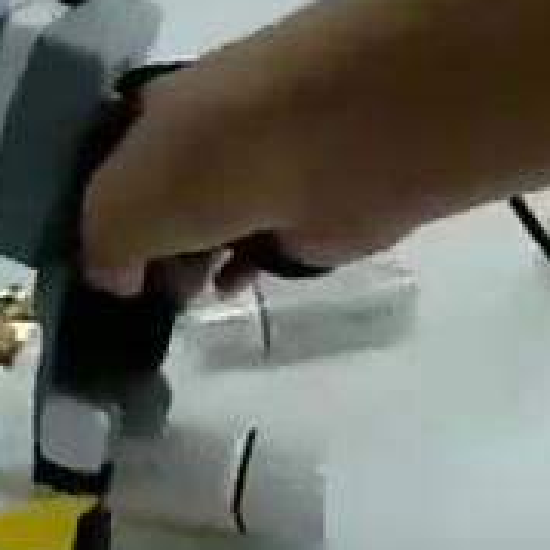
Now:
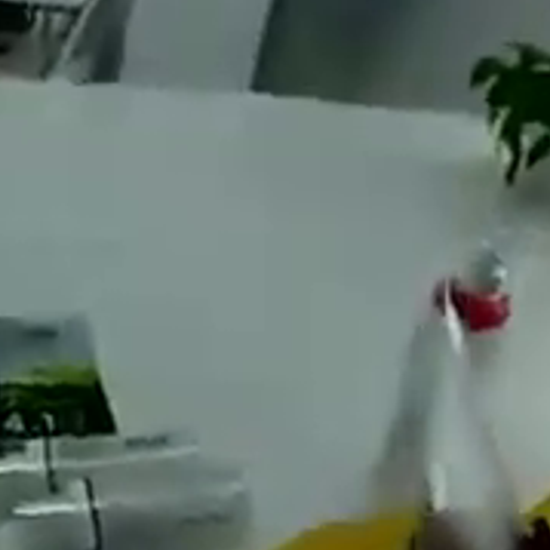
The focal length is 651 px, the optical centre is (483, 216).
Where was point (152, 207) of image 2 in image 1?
hidden
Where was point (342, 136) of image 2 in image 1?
out of view
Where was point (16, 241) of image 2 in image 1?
hidden
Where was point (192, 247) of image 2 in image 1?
hidden
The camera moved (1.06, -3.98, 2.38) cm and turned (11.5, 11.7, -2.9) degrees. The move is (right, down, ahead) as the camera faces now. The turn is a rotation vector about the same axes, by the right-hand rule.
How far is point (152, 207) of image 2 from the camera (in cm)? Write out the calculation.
Match in image 1: hidden, so can't triangulate
Estimated depth ≈ 61.9 cm
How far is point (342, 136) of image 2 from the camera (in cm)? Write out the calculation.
Match in image 1: out of view, so can't triangulate
Estimated depth ≈ 114.8 cm
